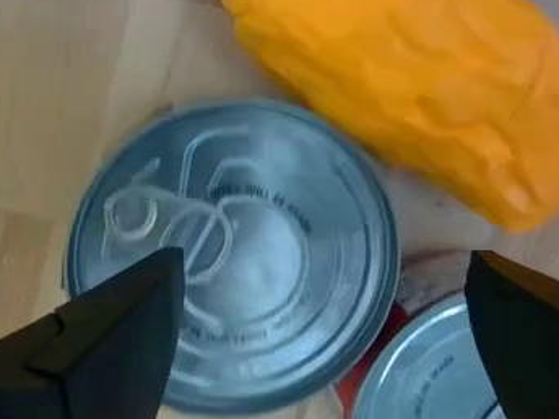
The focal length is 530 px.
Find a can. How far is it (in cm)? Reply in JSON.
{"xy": [226, 252], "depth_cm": 13.9}
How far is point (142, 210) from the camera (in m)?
0.132
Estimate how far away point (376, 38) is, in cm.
11.7
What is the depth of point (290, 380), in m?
0.146
